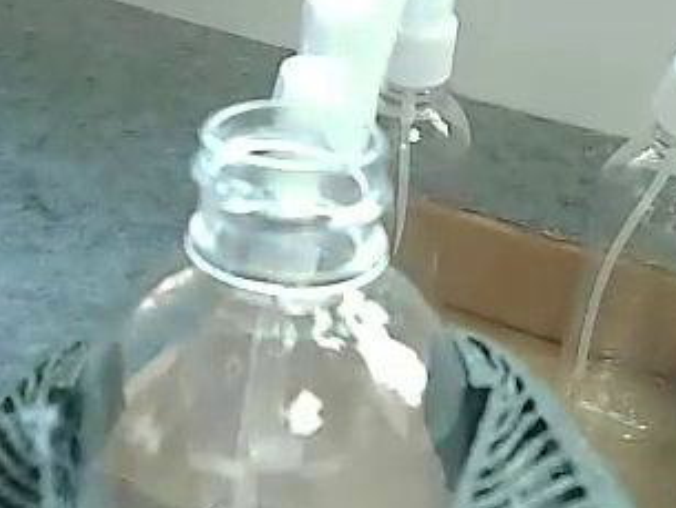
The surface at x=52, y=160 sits 42.8 cm from the camera.
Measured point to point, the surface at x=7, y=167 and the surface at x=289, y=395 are 34.8 cm apart.
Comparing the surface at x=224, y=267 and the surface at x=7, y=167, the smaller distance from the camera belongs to the surface at x=224, y=267.
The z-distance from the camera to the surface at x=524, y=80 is 48.7 cm.
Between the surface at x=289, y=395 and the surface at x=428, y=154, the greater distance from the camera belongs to the surface at x=428, y=154.
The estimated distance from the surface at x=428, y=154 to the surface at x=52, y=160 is 20.2 cm.
